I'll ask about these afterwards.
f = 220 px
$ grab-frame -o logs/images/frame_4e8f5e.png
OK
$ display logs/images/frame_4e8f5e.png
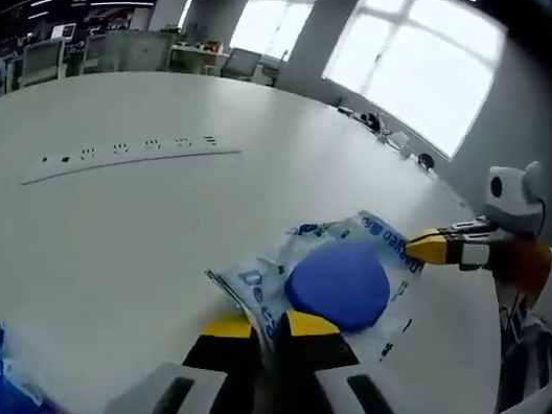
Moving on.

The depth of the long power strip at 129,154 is 20.4 cm.
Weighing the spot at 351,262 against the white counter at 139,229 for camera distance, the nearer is the white counter at 139,229.
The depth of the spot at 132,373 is 7.2 cm.
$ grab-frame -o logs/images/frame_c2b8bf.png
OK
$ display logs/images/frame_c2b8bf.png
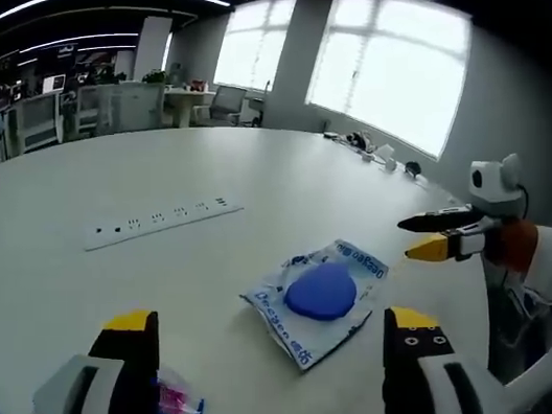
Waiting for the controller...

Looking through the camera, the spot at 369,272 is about 30.3 cm away.
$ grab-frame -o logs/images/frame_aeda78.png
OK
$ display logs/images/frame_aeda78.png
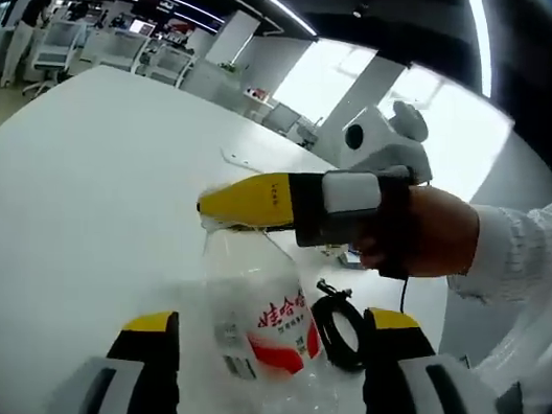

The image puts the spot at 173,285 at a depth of 16.1 cm.
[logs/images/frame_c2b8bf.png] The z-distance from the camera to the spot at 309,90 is 249.9 cm.
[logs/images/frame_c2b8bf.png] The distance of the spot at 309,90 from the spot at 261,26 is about 170.3 cm.
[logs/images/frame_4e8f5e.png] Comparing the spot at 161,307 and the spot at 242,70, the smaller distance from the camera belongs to the spot at 161,307.
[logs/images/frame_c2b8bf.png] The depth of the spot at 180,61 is 451.6 cm.
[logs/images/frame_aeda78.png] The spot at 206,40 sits 427.7 cm from the camera.
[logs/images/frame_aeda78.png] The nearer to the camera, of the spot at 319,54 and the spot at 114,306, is the spot at 114,306.
